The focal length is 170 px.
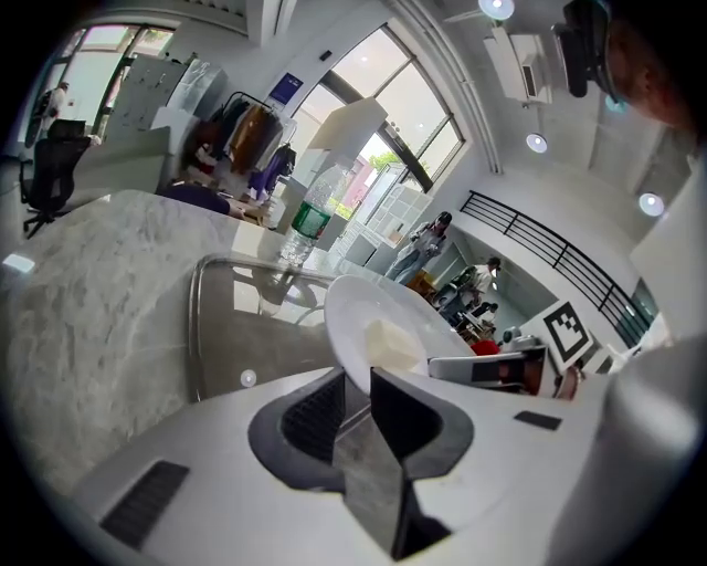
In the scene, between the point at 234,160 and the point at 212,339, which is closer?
the point at 212,339

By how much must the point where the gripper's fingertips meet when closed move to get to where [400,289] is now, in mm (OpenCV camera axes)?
(188, -24, 620)

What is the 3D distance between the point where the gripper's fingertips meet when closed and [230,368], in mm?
120

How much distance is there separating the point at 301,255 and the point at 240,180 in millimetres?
2599

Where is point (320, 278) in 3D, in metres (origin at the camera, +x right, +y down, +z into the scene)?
(-0.077, -0.010, 0.351)

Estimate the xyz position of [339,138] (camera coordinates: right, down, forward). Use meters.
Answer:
(-0.159, -1.349, 1.262)

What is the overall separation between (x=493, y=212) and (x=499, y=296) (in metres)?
3.886

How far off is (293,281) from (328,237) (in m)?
1.658

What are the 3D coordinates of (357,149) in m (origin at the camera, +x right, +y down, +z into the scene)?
(0.006, -1.299, 1.367)

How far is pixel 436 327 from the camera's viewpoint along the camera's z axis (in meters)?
0.595

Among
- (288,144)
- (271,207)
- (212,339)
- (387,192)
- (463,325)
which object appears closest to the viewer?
(212,339)

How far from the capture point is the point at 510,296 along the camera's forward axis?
210.76 inches

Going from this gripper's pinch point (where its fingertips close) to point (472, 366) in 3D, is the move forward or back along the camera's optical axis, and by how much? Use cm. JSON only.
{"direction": "forward", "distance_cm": 3.7}

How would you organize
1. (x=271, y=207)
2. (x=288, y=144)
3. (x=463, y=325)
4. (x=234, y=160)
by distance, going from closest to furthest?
(x=234, y=160), (x=288, y=144), (x=271, y=207), (x=463, y=325)

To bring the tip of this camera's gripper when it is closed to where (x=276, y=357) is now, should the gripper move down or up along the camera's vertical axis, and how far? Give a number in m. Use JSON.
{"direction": "down", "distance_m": 0.024}

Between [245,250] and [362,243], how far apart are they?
2.896 meters

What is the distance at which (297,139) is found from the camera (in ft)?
7.354

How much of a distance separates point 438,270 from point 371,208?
389.5 cm

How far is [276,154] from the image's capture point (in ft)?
6.120

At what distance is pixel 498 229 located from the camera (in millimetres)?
3602

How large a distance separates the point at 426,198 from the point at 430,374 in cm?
320.1

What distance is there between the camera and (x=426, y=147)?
3200 millimetres

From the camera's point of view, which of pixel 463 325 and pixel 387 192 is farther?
pixel 387 192

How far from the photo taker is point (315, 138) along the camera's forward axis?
174.2cm

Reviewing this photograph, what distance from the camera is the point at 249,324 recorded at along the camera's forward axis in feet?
0.532

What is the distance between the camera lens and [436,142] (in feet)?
10.697

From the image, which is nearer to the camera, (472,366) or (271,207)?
(472,366)
